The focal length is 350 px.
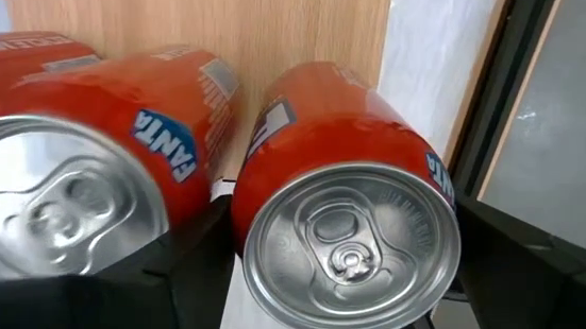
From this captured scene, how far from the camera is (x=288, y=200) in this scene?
3.26 inches

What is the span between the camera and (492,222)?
0.079m

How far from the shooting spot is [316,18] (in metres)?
0.180

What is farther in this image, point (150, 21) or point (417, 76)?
point (417, 76)

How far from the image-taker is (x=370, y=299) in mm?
93

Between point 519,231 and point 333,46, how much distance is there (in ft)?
0.455

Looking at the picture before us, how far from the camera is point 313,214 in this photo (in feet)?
0.282

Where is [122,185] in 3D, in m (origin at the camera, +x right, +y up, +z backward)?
(-0.040, -0.005, -0.083)

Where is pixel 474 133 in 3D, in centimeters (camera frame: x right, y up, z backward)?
(13.0, 2.2, -24.1)

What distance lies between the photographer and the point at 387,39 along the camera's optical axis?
8.83 inches

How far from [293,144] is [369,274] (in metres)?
0.040

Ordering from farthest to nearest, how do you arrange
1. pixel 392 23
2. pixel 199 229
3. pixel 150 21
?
pixel 392 23
pixel 150 21
pixel 199 229

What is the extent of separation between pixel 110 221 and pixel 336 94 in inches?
2.95

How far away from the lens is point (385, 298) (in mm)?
93

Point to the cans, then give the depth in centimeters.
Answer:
(344, 237), 8.8 centimeters

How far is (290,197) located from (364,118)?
0.096ft

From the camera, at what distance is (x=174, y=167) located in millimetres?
89

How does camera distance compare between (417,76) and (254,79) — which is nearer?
(254,79)
